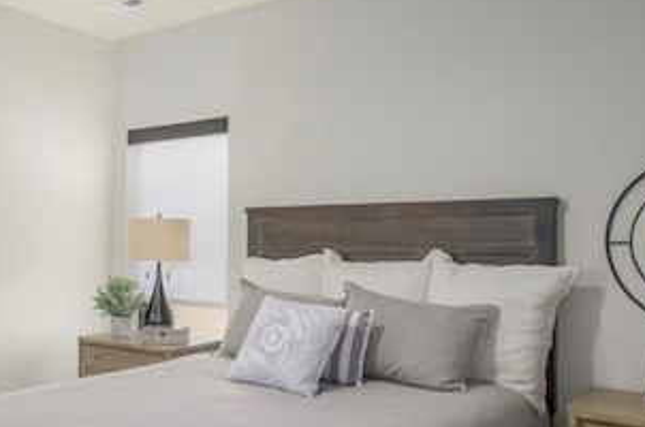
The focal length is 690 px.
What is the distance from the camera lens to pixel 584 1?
3.06 m

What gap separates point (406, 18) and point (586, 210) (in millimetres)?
1230

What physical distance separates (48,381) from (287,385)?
225cm

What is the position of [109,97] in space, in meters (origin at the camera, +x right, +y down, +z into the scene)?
(-1.42, -0.78, 4.49)

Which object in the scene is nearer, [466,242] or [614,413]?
[614,413]

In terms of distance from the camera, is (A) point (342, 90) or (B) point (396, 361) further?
(A) point (342, 90)

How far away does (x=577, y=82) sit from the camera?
10.0 feet

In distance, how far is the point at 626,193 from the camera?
294 cm

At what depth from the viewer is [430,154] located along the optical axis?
3378mm

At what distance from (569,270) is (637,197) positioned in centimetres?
40

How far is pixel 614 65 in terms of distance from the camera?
298 cm

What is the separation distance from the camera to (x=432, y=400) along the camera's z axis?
2385mm

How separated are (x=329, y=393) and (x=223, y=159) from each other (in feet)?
6.57

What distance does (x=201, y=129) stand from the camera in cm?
409

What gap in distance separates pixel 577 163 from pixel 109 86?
9.60 feet

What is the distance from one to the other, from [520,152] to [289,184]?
3.93 ft

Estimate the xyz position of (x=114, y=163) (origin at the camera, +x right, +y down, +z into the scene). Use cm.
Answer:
(-140, -33, 450)

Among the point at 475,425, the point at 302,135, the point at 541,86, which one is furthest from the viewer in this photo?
the point at 302,135

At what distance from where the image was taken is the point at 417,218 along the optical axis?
3309mm

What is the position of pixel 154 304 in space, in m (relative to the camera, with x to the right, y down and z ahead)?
(-0.98, 0.53, 3.92)

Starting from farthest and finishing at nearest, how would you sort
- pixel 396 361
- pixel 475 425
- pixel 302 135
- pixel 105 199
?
pixel 105 199, pixel 302 135, pixel 396 361, pixel 475 425

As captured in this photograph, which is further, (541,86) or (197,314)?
(197,314)

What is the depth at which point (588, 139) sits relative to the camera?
3.03 meters
